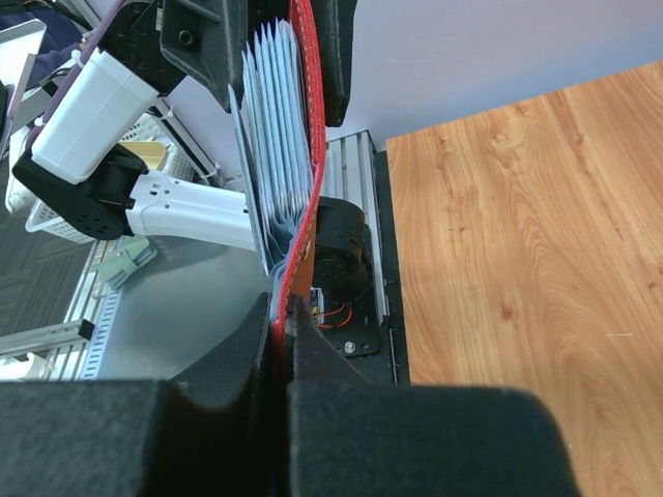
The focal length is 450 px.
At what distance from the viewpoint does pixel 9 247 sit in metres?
2.71

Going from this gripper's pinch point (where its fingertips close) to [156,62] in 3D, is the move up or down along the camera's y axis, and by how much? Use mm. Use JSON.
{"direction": "up", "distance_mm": 151}

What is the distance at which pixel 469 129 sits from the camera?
691 millimetres

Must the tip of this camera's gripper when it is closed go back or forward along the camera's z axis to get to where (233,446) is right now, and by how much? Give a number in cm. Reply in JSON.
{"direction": "back", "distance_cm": 9.7}

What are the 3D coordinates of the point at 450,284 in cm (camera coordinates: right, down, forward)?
(14.4, 4.4, 55.5)

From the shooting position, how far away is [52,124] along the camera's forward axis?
0.36 meters

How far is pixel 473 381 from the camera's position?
48.0 centimetres

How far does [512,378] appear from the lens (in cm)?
46.9

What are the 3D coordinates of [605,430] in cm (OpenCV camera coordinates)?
(24.7, 16.5, 41.8)

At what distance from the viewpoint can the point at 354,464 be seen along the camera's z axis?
0.101 ft

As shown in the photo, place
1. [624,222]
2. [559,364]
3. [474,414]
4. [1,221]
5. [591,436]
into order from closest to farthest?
[474,414]
[591,436]
[559,364]
[624,222]
[1,221]

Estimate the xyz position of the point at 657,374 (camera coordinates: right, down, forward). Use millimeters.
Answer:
(300, 116, 429)

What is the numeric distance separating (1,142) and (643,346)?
679mm

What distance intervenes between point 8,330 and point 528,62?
2602 millimetres

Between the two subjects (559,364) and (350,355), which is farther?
(350,355)

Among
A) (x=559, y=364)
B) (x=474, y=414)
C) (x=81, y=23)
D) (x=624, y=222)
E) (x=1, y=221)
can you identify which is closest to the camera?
(x=474, y=414)

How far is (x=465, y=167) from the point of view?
0.65m

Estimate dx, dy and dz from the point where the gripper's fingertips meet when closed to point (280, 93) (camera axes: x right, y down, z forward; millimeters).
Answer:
(1, -62, -24)

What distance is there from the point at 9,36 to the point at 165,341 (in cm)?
44.6

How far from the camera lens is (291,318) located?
0.12m

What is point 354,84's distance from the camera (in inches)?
27.66

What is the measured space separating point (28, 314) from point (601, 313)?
257.0 centimetres

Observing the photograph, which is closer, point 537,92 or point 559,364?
point 559,364

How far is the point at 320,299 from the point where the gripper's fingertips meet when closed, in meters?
0.45

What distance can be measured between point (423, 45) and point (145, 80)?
458 mm

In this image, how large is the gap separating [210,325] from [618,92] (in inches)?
26.01
